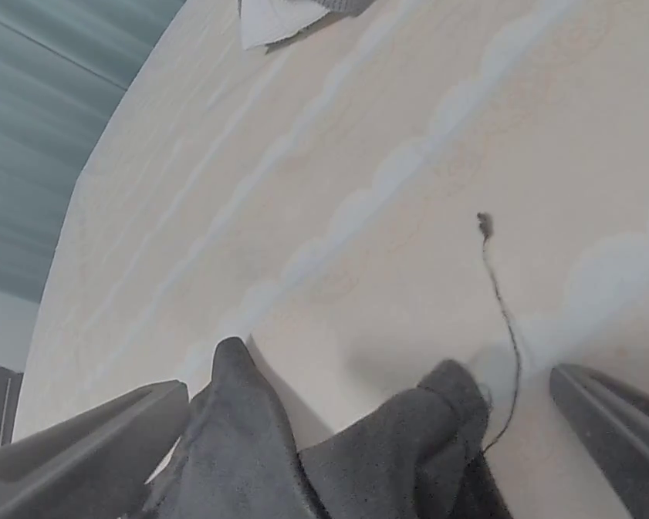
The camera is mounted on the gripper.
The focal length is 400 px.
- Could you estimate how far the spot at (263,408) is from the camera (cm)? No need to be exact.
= 15
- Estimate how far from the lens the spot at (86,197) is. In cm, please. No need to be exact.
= 88
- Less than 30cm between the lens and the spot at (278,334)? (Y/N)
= Y
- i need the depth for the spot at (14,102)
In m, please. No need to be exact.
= 1.36
